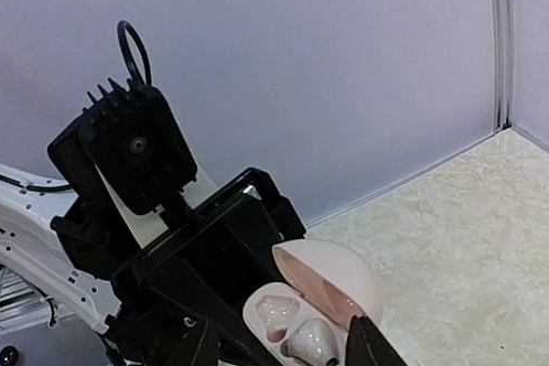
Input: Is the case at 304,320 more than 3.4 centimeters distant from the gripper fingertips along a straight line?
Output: no
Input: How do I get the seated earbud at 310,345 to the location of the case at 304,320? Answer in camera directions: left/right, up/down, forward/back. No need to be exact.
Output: left 0 centimeters, up 0 centimeters, forward 1 centimeter
